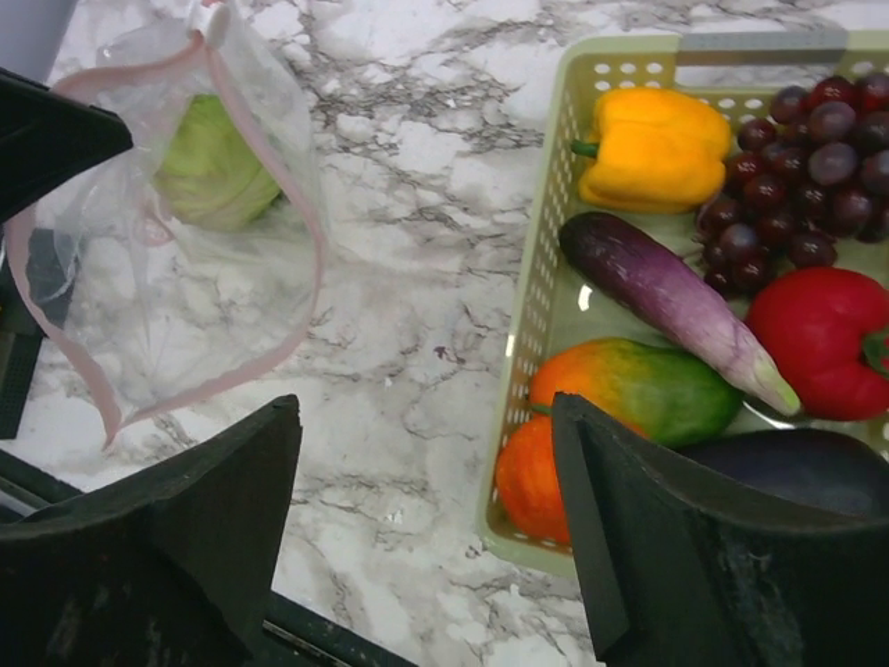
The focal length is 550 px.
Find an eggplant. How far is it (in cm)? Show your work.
Pixel: (609, 250)
Endpoints: (567, 221), (779, 374)
Size in pixels = √((779 - 567)² + (374 - 221)²) = 261 px
Real size ≈ 15.0 cm
Distance from the camera = focal length · real size / size in pixels = 550 · 15.0 / 261 = 31.6 cm
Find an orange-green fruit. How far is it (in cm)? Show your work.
Pixel: (661, 389)
Endpoints: (550, 360), (733, 416)
Size in pixels = √((733 - 550)² + (416 - 360)²) = 191 px
Real size ≈ 10.4 cm
Distance from the camera = focal length · real size / size in pixels = 550 · 10.4 / 191 = 29.9 cm
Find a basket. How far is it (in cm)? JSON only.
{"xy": [560, 313], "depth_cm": 37.2}
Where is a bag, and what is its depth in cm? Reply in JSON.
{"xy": [189, 243], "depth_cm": 48.2}
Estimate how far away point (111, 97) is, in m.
0.225
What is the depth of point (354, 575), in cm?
39.0
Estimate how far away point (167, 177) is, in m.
0.380
